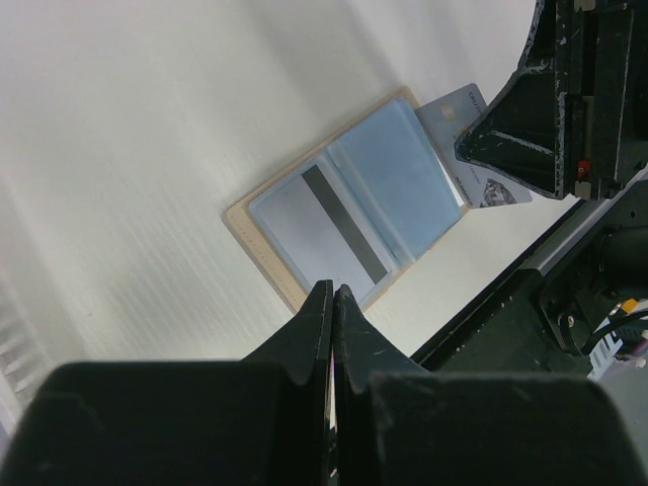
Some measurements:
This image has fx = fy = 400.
Tell me whether the spot at (175, 338) is closer to the camera than the spot at (184, 370). Return a boolean.
Answer:
False
Answer this for the image: the spot at (279, 303) closer to the camera than the spot at (557, 326)? Return a boolean.
Answer:
True
Estimate how far from the lens the spot at (584, 277) is. (in inches) Number only.
Answer:
13.4
Can you tell me whether the spot at (406, 114) or the spot at (504, 111) is closer to the camera?
Answer:
spot at (504, 111)
